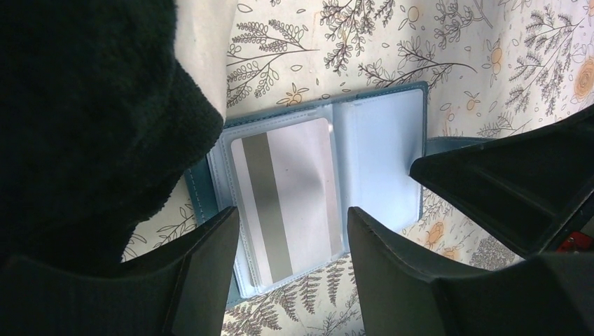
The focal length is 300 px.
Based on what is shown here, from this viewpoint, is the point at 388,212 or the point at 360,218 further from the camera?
the point at 388,212

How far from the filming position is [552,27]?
0.25m

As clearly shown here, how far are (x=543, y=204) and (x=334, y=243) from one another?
0.11 metres

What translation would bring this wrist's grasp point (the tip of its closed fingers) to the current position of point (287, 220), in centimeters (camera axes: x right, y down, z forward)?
(-0.4, 0.8, 1.6)

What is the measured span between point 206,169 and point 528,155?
16.0 centimetres

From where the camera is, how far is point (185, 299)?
3.07 inches

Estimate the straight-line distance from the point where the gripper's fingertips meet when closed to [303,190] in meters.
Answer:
0.02

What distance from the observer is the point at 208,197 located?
0.15m

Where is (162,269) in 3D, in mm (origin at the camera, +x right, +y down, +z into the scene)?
(-32, 23, 70)

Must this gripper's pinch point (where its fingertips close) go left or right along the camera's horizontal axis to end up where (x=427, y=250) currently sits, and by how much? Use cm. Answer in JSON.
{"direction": "right", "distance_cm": 4.1}

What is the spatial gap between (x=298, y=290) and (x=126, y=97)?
6.39 inches

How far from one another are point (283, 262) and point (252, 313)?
0.142 ft

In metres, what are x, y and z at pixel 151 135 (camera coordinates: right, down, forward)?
(-0.045, -0.011, 0.091)

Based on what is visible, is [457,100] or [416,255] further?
[457,100]

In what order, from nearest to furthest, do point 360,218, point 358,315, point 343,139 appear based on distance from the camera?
point 360,218
point 343,139
point 358,315

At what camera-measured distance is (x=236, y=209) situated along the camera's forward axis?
0.465ft

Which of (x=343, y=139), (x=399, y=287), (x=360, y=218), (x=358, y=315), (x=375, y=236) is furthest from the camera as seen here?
(x=358, y=315)

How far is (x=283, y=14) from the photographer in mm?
146

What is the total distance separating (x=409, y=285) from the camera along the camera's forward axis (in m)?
0.07

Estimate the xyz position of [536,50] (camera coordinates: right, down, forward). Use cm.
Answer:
(20.1, -10.2, 25.1)

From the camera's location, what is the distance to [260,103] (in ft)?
0.50

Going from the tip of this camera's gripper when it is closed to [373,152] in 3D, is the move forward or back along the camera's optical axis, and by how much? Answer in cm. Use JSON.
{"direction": "forward", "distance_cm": 3.3}

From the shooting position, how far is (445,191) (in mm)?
179

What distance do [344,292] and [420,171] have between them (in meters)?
0.10

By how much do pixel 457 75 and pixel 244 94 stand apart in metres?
0.16

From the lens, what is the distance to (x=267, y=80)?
5.94 inches

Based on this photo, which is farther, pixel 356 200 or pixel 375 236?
pixel 356 200
